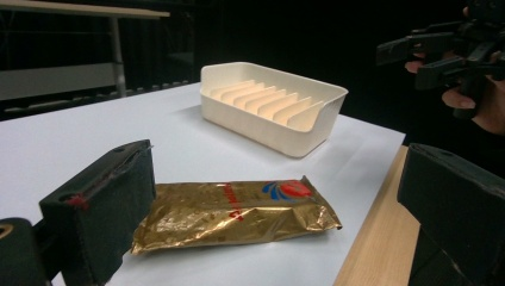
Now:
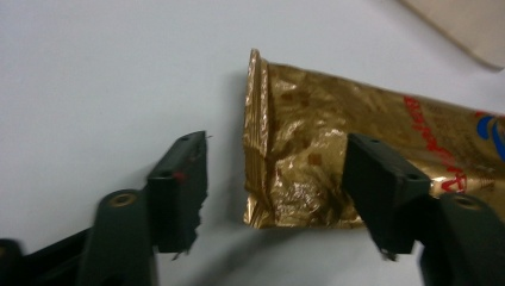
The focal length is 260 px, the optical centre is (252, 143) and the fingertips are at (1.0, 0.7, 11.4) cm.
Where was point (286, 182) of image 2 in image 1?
[152, 233]
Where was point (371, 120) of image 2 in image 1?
[200, 197]
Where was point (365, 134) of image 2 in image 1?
[194, 203]
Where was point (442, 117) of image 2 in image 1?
[243, 188]
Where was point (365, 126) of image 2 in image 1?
[195, 201]
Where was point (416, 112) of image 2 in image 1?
[228, 188]
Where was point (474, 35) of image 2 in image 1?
[278, 144]
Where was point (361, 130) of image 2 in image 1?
[192, 202]
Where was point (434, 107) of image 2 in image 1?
[238, 185]
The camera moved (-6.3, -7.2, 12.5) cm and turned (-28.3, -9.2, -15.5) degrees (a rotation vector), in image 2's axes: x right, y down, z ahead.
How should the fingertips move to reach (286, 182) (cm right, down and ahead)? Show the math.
In image 1: (152, 233)
Lens distortion: small
Corrected for the turn = (152, 233) rotated by (28.3, 9.2, 15.5) degrees = (197, 79)
Disparity in y = 79 - 182 = -103 px
Pixels from centre = 79 - 143 = -64 px
Depth = (focal length * move down - pixels from centre * move ahead) / disparity = (260 * (-7.2) - (-64) * 12.5) / (-103) = (-1872 - (-800)) / (-103) = -1072 / (-103) = 10.4 cm
Right of the camera = (x - centre x) * depth / focal length = (286 - 252) * 10.4 / 260 = 1.4 cm
Down from the camera = (y - centre y) * depth / focal length = (182 - 143) * 10.4 / 260 = 1.6 cm
From the fingertips = (right, down, depth) - fingertips = (1.4, 1.6, 10.4) - (1.0, 0.7, 11.4) = (0.4, 0.9, -1.0) cm
Between the fingers? yes
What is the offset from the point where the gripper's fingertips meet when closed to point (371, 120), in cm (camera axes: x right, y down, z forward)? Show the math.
In image 1: (200, 197)
Lens distortion: small
Corrected for the turn = (200, 197) rotated by (28.3, 9.2, 15.5) degrees = (247, 57)
Disparity in x = 247 - 371 = -124 px
Pixels from centre = 247 - 252 = -5 px
Depth = (focal length * move right - pixels from centre * move ahead) / disparity = (260 * (-6.3) - (-5) * 12.5) / (-124) = (-1638 - (-62.5)) / (-124) = -1575.5 / (-124) = 12.7 cm
Right of the camera = (x - centre x) * depth / focal length = (371 - 252) * 12.7 / 260 = 5.8 cm
Down from the camera = (y - centre y) * depth / focal length = (120 - 143) * 12.7 / 260 = -1.1 cm
From the fingertips = (right, down, depth) - fingertips = (5.8, -1.1, 12.7) - (1.0, 0.7, 11.4) = (4.8, -1.8, 1.3) cm
Between the fingers? no
